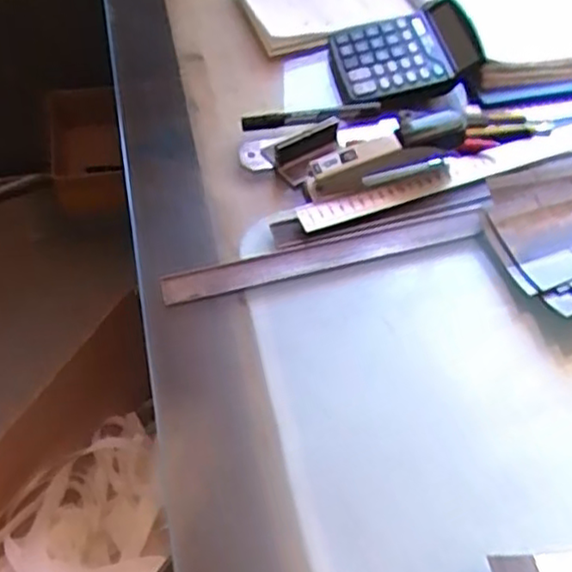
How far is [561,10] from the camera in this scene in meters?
1.090

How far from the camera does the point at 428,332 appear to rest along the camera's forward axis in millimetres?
560

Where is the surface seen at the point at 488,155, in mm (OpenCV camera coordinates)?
(201, -130, 684)

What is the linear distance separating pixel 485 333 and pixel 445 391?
0.066m

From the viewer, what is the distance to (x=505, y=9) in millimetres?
1057

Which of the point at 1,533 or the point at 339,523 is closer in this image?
the point at 339,523

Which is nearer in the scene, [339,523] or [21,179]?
[339,523]

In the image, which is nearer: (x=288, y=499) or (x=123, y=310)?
(x=288, y=499)

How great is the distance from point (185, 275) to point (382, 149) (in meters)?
0.216

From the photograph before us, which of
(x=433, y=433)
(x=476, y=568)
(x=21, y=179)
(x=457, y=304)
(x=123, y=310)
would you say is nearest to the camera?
(x=476, y=568)

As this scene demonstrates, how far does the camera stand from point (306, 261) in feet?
1.994

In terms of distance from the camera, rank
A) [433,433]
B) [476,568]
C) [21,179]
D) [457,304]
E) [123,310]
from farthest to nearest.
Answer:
[21,179] → [123,310] → [457,304] → [433,433] → [476,568]

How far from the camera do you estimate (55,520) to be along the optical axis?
0.953 m

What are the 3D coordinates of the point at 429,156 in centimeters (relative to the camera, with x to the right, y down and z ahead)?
(13.8, -12.5, 66.3)

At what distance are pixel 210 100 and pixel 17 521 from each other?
61.2 cm

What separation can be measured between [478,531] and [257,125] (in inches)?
17.44

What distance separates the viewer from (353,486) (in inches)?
19.17

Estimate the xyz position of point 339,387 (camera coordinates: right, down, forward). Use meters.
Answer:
(0.041, 0.079, 0.530)

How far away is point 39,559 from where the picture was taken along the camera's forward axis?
92.3 centimetres

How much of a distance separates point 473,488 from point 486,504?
0.56 inches

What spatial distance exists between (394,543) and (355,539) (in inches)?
1.05

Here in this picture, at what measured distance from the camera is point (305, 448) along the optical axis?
0.504 metres

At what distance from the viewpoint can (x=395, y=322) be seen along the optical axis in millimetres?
566
